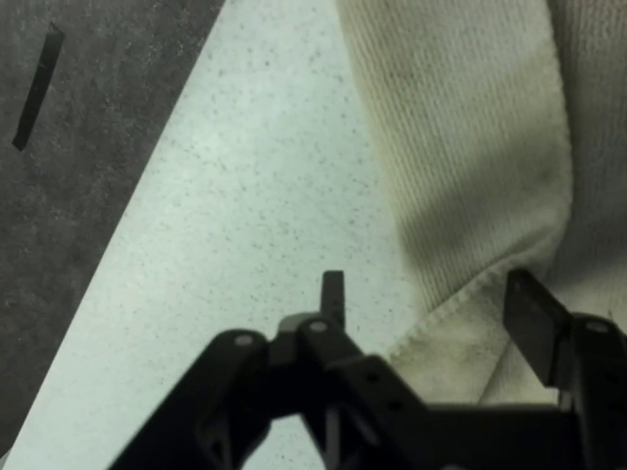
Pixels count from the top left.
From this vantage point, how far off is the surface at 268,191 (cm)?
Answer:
21.1 cm
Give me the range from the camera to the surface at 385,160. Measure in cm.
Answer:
17.0 cm
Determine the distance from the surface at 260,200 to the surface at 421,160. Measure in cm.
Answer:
8.0 cm
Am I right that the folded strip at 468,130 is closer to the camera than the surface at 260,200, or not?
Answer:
yes
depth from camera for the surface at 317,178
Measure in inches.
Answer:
7.8 in
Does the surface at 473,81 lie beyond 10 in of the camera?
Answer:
no
